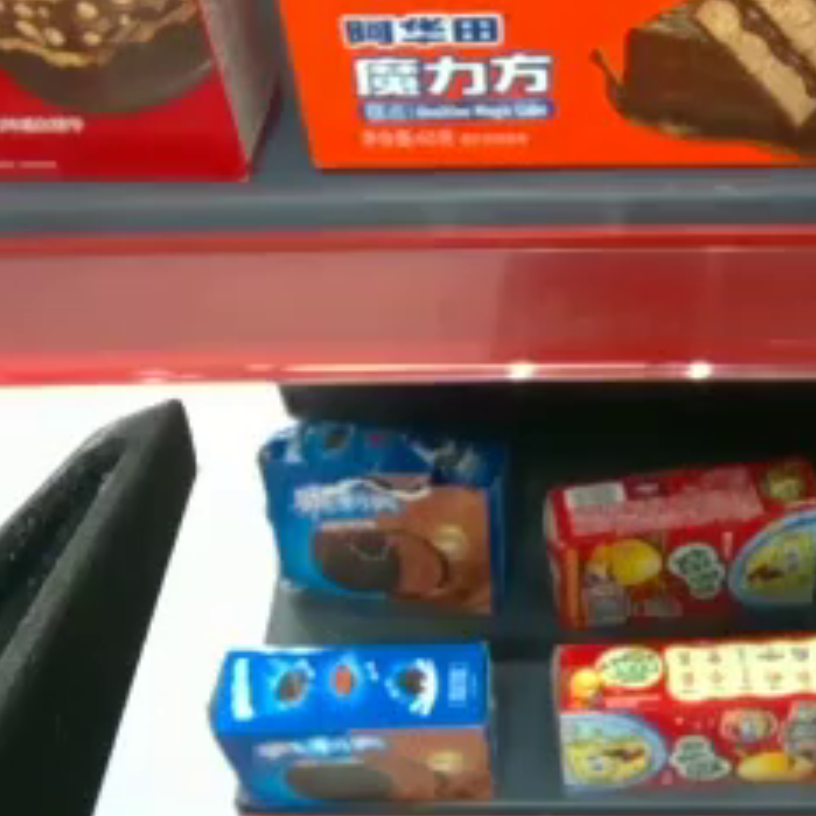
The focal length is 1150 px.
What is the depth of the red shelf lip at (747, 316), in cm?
28.2
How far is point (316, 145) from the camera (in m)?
0.278
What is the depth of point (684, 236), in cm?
27.3
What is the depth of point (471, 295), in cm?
28.0
